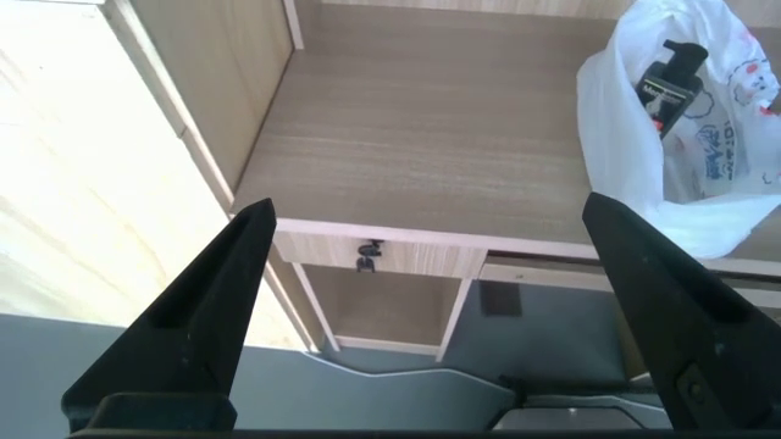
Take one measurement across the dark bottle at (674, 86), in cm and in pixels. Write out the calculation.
Actual size ≈ 5.9 cm
Edge pixels: (647, 69), (693, 99)
Apparent size = √((693 - 647)² + (99 - 69)²) = 55 px
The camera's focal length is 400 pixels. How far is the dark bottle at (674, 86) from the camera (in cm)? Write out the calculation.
Depth = focal length · actual size / apparent size = 400 · 5.9 / 55 = 42.9 cm
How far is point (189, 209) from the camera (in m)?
0.484
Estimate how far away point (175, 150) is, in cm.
39.5
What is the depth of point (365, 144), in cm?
52.4
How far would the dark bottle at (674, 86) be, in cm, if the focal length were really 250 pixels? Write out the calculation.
Depth = focal length · actual size / apparent size = 250 · 5.9 / 55 = 26.8 cm
